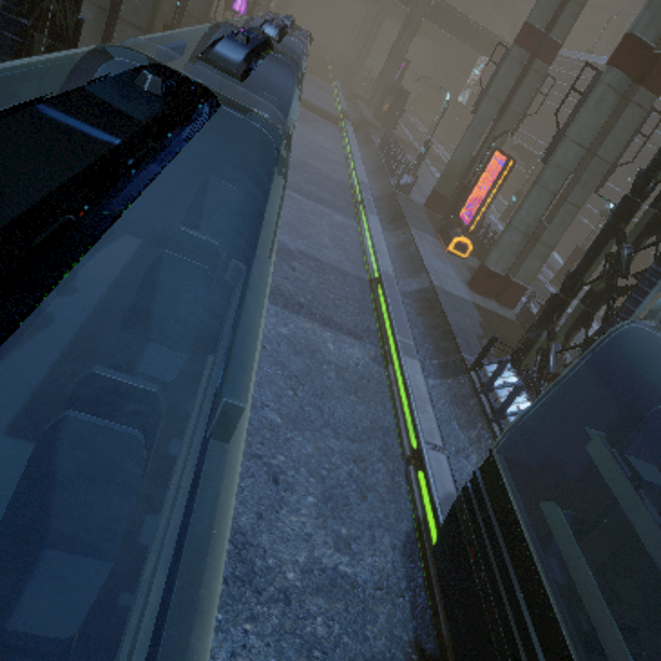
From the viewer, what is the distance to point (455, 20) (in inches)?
2311

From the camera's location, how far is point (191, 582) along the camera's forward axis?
8277 millimetres

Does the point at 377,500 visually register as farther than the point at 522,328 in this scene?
No

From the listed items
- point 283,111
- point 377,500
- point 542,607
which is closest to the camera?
point 542,607

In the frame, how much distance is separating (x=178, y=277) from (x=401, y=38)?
62876mm

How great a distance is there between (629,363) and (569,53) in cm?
5751

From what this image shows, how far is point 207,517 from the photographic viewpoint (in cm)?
937

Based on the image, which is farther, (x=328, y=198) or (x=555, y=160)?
(x=328, y=198)

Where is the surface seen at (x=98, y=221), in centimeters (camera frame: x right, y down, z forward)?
(-95, -45, 259)

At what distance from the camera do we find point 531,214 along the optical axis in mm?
21318

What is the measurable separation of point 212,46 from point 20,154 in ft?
20.9

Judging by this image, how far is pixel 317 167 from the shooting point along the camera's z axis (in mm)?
33620

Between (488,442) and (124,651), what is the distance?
11.3m

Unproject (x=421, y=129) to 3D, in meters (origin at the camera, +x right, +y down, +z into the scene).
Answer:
(11.71, -24.82, 72.78)

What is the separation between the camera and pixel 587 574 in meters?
5.91

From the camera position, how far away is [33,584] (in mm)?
2637

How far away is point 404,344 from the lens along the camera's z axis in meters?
16.5

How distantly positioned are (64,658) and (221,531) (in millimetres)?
5130

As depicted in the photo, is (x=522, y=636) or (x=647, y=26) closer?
(x=522, y=636)

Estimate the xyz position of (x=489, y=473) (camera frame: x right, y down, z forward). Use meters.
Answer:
(2.35, 2.10, 8.12)

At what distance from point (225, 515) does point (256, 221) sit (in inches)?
194

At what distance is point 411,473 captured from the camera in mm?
12329

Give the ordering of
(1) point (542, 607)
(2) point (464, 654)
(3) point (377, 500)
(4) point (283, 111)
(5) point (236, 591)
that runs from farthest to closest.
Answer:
(4) point (283, 111)
(3) point (377, 500)
(5) point (236, 591)
(2) point (464, 654)
(1) point (542, 607)
